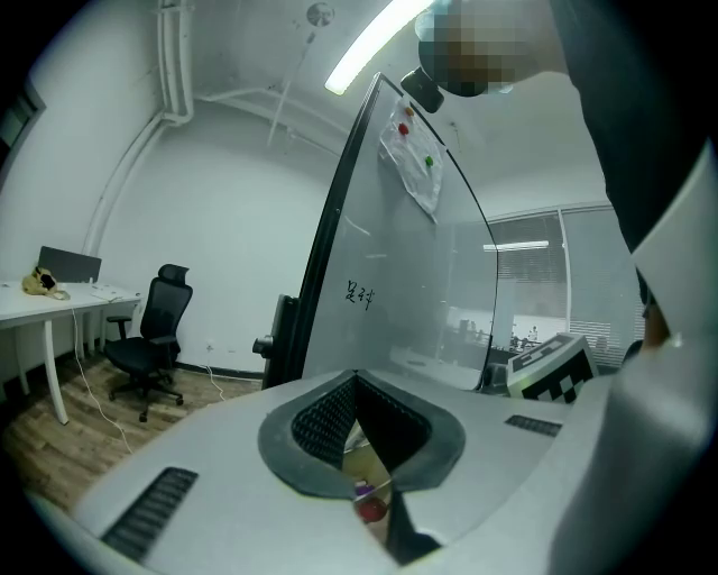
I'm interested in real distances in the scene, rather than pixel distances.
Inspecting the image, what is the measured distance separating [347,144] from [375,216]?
0.386 feet

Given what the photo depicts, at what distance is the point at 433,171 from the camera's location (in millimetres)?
349

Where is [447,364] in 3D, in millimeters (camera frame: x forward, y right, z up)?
(438, 266, -225)

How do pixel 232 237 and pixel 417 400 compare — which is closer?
pixel 417 400

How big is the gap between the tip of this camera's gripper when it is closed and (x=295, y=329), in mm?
93

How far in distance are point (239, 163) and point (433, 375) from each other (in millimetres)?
2612

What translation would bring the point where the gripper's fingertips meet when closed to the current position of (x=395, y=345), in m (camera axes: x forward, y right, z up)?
(0.168, 0.059, -0.045)

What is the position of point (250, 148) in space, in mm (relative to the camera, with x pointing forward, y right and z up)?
(1558, -1331, 1756)

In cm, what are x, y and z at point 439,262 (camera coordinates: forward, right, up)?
(36.4, 19.0, 6.0)

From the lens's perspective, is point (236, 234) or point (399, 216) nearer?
point (399, 216)

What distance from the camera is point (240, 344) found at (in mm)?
1681

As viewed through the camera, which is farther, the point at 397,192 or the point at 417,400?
the point at 397,192

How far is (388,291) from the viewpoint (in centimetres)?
26.0

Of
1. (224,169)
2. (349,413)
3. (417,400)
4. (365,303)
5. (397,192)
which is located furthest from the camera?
(224,169)

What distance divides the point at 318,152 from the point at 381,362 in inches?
112.95

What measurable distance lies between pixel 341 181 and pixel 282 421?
9.36 inches

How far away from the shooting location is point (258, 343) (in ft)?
0.490

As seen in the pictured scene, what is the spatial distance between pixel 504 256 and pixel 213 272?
3.074m

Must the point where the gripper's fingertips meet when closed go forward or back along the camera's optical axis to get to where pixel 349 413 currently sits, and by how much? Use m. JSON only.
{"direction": "back", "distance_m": 0.021}

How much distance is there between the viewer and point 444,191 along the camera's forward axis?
0.388 metres

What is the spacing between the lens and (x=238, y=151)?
4.835ft

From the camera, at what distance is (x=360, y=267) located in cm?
22.2

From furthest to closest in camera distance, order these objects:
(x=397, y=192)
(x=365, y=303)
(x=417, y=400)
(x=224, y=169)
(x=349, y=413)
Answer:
(x=224, y=169) → (x=397, y=192) → (x=365, y=303) → (x=349, y=413) → (x=417, y=400)

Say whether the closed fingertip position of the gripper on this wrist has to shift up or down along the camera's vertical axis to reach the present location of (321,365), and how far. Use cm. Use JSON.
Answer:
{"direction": "down", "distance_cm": 4.0}

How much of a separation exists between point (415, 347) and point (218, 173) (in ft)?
8.100

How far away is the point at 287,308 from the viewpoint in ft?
0.531

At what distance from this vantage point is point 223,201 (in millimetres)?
1482
